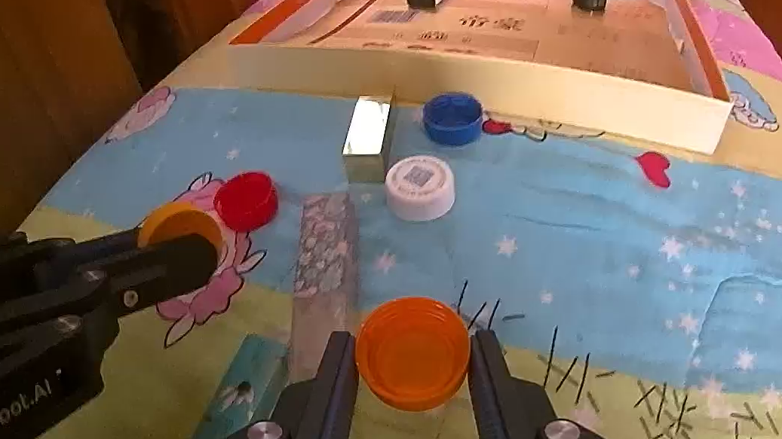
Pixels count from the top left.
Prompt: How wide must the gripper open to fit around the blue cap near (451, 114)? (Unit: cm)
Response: It measures about 3 cm.

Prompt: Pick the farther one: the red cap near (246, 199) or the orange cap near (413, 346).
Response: Looks like the red cap.

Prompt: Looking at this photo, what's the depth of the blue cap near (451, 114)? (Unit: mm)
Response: 237 mm or so.

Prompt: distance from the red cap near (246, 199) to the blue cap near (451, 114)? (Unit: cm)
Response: Straight line: 11 cm.

